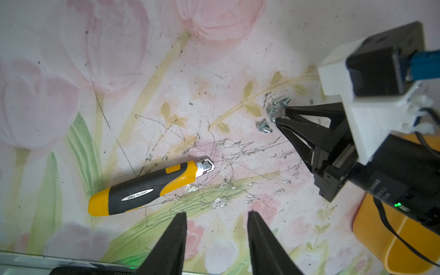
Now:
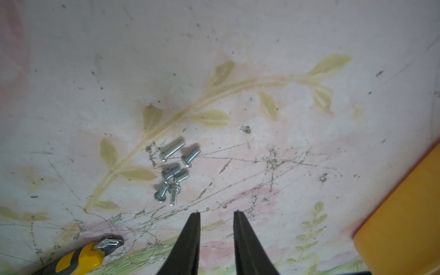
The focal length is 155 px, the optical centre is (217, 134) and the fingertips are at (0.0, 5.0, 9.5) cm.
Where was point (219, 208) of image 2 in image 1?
[281, 157]
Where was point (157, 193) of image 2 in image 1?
[255, 128]
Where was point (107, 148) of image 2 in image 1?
[248, 86]
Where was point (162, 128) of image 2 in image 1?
[278, 85]
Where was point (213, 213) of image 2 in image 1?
[276, 161]
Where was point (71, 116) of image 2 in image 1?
[245, 63]
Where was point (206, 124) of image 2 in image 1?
[296, 91]
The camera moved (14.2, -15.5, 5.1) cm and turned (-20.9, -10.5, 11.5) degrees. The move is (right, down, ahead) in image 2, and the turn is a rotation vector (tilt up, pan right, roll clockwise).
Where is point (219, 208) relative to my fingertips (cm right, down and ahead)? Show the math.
In image 1: (281, 157)
Lens distortion: small
Without the rotation = (281, 157) rotated by (20.9, 10.5, -11.5) degrees = (318, 81)
Parallax in y = 81 − 208 = -127 px
Pixels from centre = 81 − 134 = -53 px
Depth = (focal length × move down − pixels from centre × move ahead) / parallax = (155 × (-15.5) − (-53) × 5.1) / (-127) = (-2402.5 − (-270.3)) / (-127) = -2132.2 / (-127) = 16.8 cm
Right of the camera ≈ 0.3 cm
Down from the camera ≈ 7.6 cm
From the fingertips = (right, down, depth) − fingertips = (0.3, 7.6, 16.8) − (0.0, 5.0, 9.5) = (0.3, 2.6, 7.3) cm
Between the fingers? no
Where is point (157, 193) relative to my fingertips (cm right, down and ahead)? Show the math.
In image 1: (255, 128)
Lens distortion: small
Without the rotation = (255, 128) rotated by (20.9, 10.5, -11.5) degrees = (284, 53)
Parallax in y = 53 − 193 = -140 px
Pixels from centre = 53 − 134 = -81 px
Depth = (focal length × move down − pixels from centre × move ahead) / parallax = (155 × (-15.5) − (-81) × 5.1) / (-140) = (-2402.5 − (-413.1)) / (-140) = -1989.4 / (-140) = 14.2 cm
Right of the camera ≈ -5.5 cm
Down from the camera ≈ 5.1 cm
From the fingertips = (right, down, depth) − fingertips = (-5.5, 5.1, 14.2) − (0.0, 5.0, 9.5) = (-5.5, 0.1, 4.7) cm
Between the fingers? no
